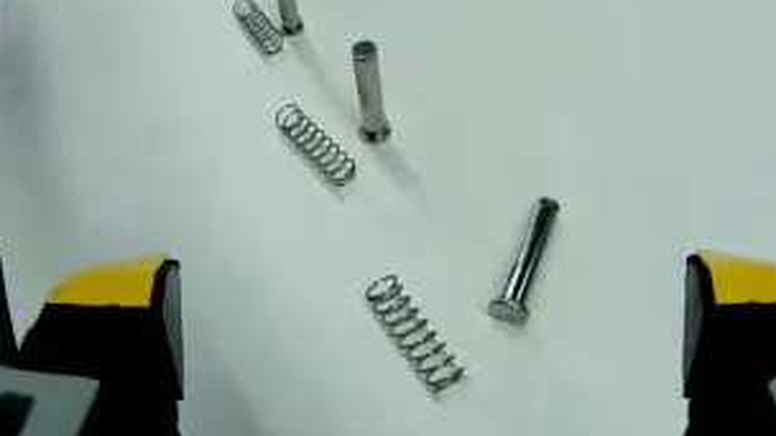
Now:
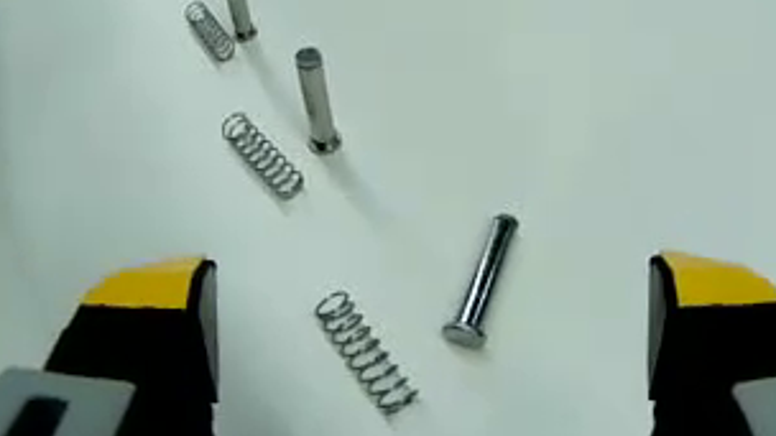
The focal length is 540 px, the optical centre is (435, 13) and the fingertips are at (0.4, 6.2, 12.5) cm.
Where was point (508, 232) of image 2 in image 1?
[550, 215]
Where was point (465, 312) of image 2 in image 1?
[510, 288]
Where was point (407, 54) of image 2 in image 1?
[452, 47]
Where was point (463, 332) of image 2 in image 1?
[508, 307]
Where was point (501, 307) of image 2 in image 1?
[544, 285]
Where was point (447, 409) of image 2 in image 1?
[493, 386]
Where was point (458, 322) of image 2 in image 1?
[503, 297]
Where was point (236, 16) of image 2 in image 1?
[284, 11]
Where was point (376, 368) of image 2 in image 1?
[424, 347]
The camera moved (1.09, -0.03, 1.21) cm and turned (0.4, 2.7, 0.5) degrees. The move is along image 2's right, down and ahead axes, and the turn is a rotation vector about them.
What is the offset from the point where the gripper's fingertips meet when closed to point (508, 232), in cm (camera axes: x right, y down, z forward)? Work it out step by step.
Match in image 1: (550, 215)
Lens distortion: too large to triangulate
Estimated depth ≈ 20.9 cm
Right of the camera ≈ 3.0 cm
Down from the camera ≈ 9.1 cm
Offset = (right, down, depth) - fingertips = (3.0, 9.1, 20.9) - (0.4, 6.2, 12.5) = (2.6, 2.9, 8.4) cm
Between the fingers? no
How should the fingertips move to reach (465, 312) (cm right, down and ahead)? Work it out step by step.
Match in image 1: (510, 288)
Lens distortion: too large to triangulate
Estimated depth ≈ 17.7 cm
Right of the camera ≈ 1.1 cm
Down from the camera ≈ 11.1 cm
Offset = (right, down, depth) - fingertips = (1.1, 11.1, 17.7) - (0.4, 6.2, 12.5) = (0.7, 4.9, 5.2) cm
Between the fingers? no
